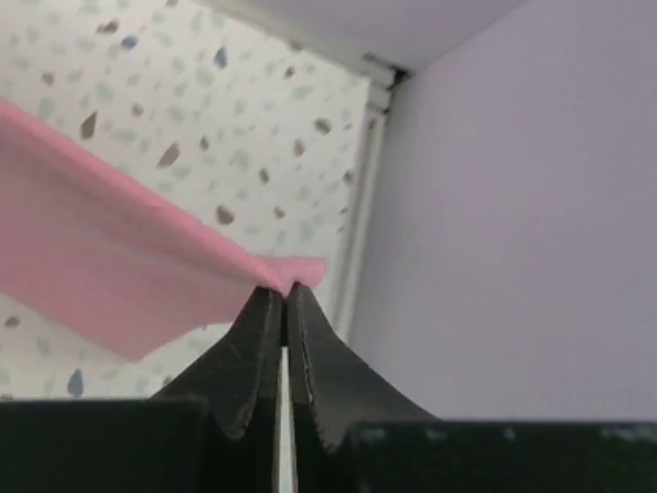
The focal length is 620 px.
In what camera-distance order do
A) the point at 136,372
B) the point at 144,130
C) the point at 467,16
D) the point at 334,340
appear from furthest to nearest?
the point at 467,16, the point at 144,130, the point at 136,372, the point at 334,340

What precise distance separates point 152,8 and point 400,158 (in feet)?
0.996

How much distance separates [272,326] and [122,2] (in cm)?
53.5

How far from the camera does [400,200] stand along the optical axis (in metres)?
0.659

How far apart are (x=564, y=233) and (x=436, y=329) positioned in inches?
5.73

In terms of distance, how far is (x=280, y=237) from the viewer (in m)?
0.593

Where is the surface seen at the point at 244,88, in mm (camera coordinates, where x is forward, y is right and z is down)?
(601, -84, -157)

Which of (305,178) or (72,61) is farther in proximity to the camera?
(305,178)

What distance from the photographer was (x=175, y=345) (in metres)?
0.527

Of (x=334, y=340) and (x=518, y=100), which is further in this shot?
(x=518, y=100)

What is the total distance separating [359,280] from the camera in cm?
65.9

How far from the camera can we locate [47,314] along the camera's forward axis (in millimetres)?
472

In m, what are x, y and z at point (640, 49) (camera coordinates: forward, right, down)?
(0.440, 0.220, -0.140)

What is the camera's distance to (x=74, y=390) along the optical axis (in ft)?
1.581

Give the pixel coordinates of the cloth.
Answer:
[13,212]

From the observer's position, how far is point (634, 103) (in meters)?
0.432

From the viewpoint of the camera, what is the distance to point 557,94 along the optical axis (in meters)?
0.500

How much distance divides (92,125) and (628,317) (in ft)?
1.439
